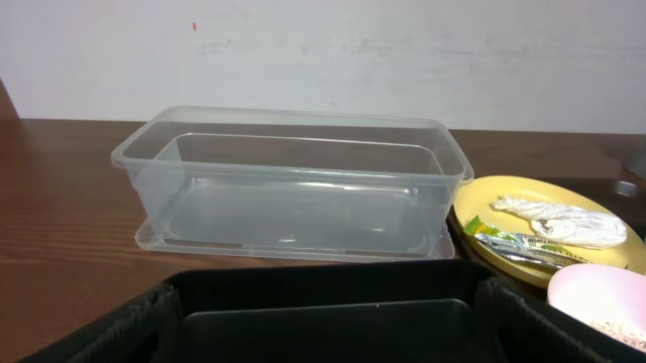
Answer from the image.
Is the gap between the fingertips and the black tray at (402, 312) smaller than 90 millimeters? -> no
